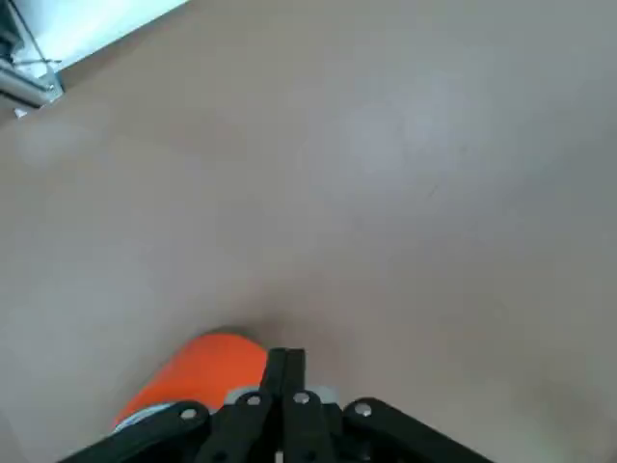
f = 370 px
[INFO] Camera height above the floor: 55 centimeters.
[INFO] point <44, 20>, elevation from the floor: 4 centimeters.
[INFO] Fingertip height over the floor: 40 centimeters.
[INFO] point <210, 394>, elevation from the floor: 18 centimeters.
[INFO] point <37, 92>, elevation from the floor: 3 centimeters.
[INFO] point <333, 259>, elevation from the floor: 0 centimeters.
